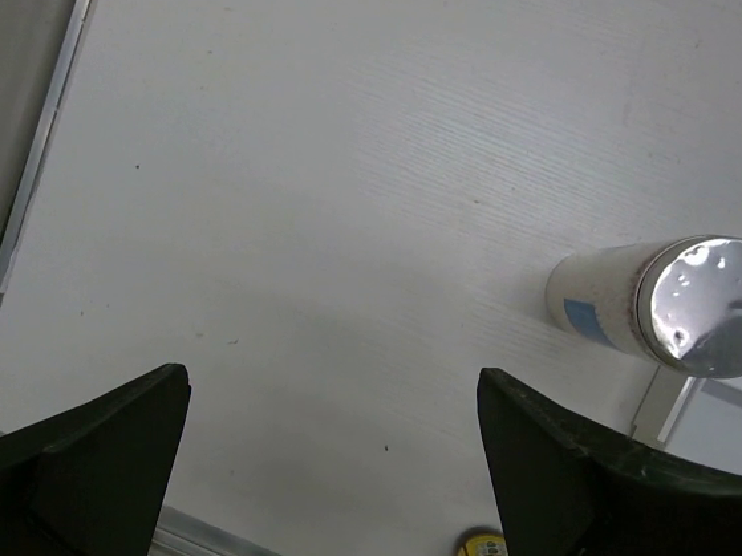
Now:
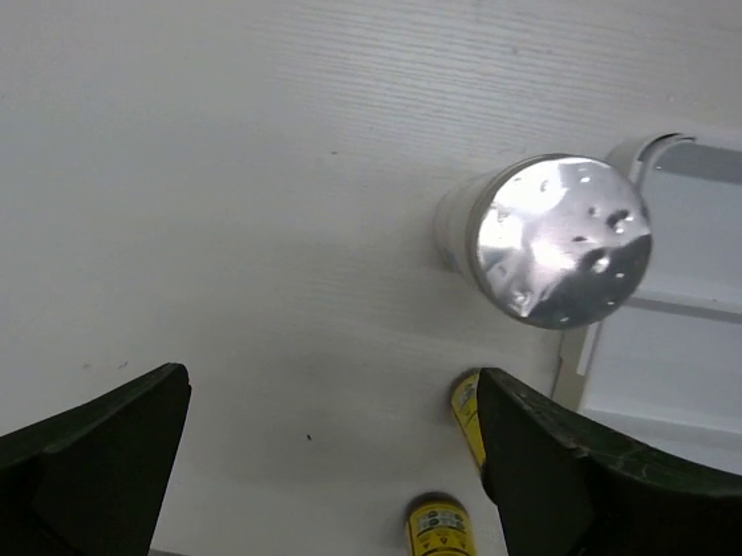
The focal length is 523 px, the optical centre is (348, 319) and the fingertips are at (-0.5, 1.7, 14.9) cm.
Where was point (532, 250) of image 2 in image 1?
[696, 307]
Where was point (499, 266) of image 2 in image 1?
[666, 314]
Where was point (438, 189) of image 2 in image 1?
[558, 253]
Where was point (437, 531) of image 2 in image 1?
out of view
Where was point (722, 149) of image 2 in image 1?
out of view
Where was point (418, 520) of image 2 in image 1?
[476, 547]
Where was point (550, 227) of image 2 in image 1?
[714, 291]
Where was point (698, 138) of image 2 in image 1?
out of view
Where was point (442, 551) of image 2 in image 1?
out of view
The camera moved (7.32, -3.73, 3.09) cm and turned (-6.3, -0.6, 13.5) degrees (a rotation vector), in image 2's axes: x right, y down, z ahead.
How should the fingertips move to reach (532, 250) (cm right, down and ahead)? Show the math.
Same point in image 1: (696, 307)
Lens distortion: small
Without the rotation = (696, 307) rotated by (6.3, 0.6, -13.5) degrees = (690, 165)
Disparity in x = 690 - 532 = 158 px
Pixels from centre = 690 - 348 = 342 px
Depth = (focal length × move right - pixels from centre × move ahead) / disparity = (523 × 7.32 - 342 × 3.09) / 158 = (3828.36 - 1056.78) / 158 = 2771.58 / 158 = 17.5 cm
Right of the camera = (x - centre x) × depth / focal length = (532 - 348) × 17.5 / 523 = 6.2 cm
Down from the camera = (y - centre y) × depth / focal length = (250 - 319) × 17.5 / 523 = -2.3 cm
Offset = (right, down, depth) - fingertips = (6.2, -2.3, 17.5) - (-0.5, 1.7, 14.9) = (6.7, -4.0, 2.6) cm
Would the fingertips close on that exact spot? no
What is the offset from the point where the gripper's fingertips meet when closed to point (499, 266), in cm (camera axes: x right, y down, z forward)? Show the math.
Same point in image 1: (666, 314)
Lens distortion: small
Without the rotation = (666, 314) rotated by (6.3, 0.6, -13.5) degrees = (661, 180)
Disparity in x = 661 - 499 = 162 px
Pixels from centre = 661 - 348 = 313 px
Depth = (focal length × move right - pixels from centre × move ahead) / disparity = (523 × 7.32 - 313 × 3.09) / 162 = (3828.36 - 967.17) / 162 = 2861.19 / 162 = 17.7 cm
Right of the camera = (x - centre x) × depth / focal length = (499 - 348) × 17.7 / 523 = 5.1 cm
Down from the camera = (y - centre y) × depth / focal length = (266 - 319) × 17.7 / 523 = -1.8 cm
Offset = (right, down, depth) - fingertips = (5.1, -1.8, 17.7) - (-0.5, 1.7, 14.9) = (5.6, -3.5, 2.8) cm
Would the fingertips close on that exact spot? no
